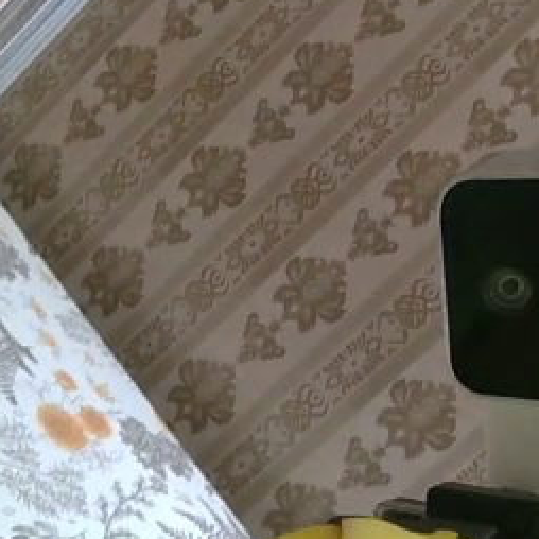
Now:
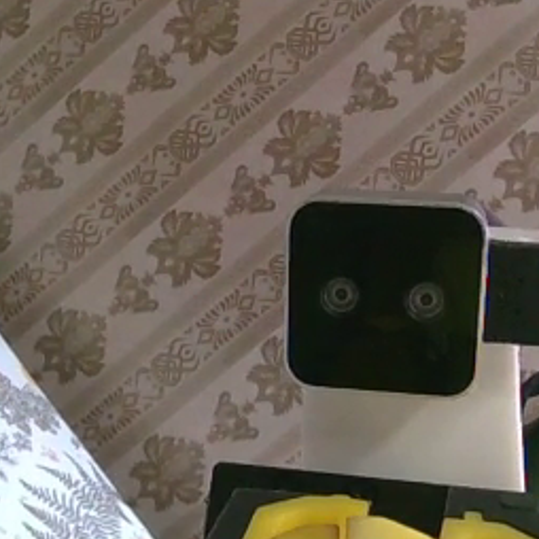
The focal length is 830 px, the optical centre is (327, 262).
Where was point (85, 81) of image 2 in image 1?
[209, 138]
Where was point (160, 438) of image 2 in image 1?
[291, 486]
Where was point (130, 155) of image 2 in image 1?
[254, 206]
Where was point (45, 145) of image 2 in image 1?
[173, 201]
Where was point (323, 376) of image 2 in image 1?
moved
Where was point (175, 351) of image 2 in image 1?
[303, 396]
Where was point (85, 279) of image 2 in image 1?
[214, 328]
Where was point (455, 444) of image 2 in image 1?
moved
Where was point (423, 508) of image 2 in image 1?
moved
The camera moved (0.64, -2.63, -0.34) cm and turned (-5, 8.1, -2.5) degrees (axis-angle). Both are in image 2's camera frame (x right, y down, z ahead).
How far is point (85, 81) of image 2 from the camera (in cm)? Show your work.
Match in image 1: (209, 138)
Lens distortion: small
Without the rotation = (209, 138) rotated by (5, -8.1, 2.5) degrees = (90, 50)
Parallax in y = 50 - 81 = -31 px
Pixels from centre = 50 - 262 = -212 px
Depth = (focal length * move down - pixels from centre * move ahead) / parallax = (830 * (-2.63) - (-212) * (-0.34)) / (-31) = (-2182.9 - 72.08) / (-31) = -2254.98 / (-31) = 72.7 cm
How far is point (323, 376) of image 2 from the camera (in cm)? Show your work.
Match in image 1: it moved, so can't triangulate
Depth ~ 17.1 cm
